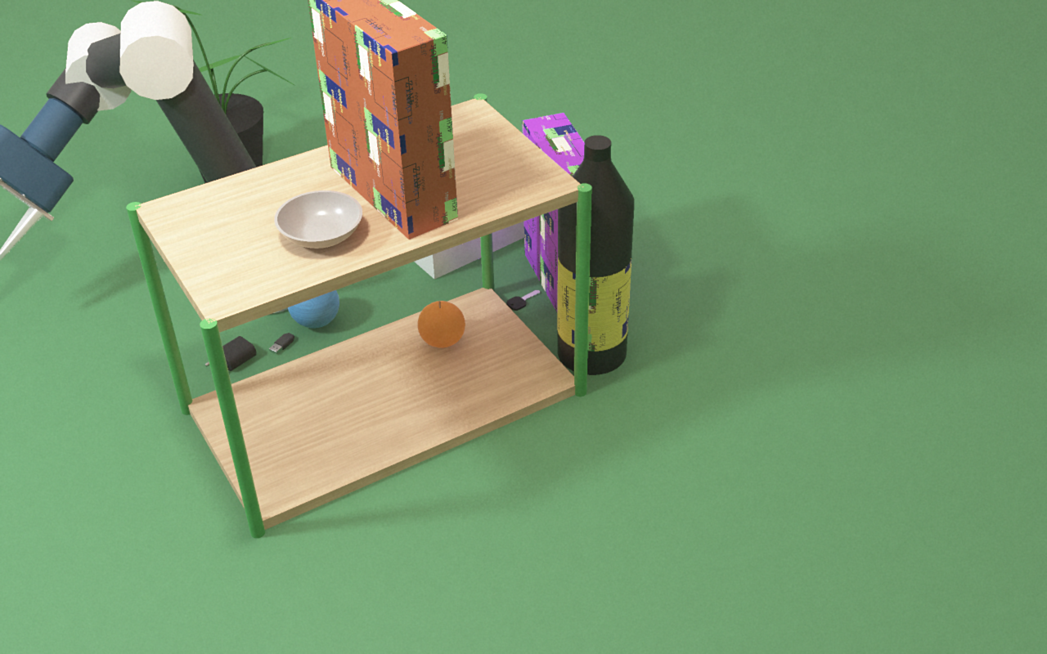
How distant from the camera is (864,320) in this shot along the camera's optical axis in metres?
1.62

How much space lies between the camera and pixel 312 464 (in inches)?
55.85

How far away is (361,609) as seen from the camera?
50.53 inches

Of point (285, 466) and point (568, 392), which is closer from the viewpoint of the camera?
point (285, 466)

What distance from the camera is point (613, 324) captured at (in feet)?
4.93

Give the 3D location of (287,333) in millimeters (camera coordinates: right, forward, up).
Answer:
(-304, 1604, -9)

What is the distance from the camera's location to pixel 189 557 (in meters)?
1.34

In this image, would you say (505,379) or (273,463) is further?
(505,379)

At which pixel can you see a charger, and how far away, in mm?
(237, 352), 1560 mm

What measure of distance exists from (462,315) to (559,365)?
0.14 metres

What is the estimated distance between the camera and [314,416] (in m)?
1.48

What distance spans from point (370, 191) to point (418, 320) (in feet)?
0.95

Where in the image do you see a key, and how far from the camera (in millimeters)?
(520, 301), 1655 millimeters

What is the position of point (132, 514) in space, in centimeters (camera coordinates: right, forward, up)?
(-43.6, 138.6, -20.9)

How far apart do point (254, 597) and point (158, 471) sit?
0.750 ft

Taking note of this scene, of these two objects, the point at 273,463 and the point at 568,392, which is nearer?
the point at 273,463

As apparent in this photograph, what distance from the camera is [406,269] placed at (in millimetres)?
1716

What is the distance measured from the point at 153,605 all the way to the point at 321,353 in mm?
396

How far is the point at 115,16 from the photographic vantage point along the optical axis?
7.576 ft
